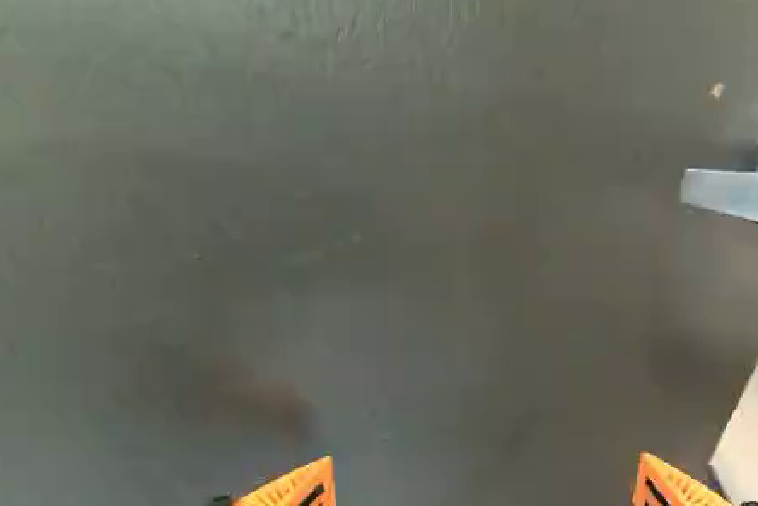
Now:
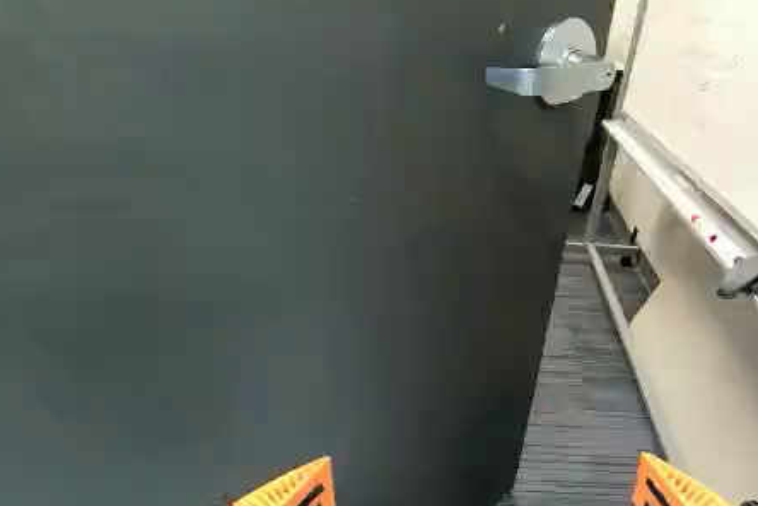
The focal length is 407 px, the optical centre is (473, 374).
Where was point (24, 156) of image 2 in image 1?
out of view
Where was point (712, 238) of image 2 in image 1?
out of view
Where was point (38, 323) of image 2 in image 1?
out of view
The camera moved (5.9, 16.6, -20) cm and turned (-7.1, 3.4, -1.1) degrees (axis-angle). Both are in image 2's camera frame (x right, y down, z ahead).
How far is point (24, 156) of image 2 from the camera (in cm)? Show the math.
Match in image 1: out of view, so can't triangulate
Depth by eye ≈ 29.6 cm
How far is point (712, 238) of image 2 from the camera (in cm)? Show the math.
Match in image 1: out of view, so can't triangulate
Depth by eye ≈ 92.7 cm
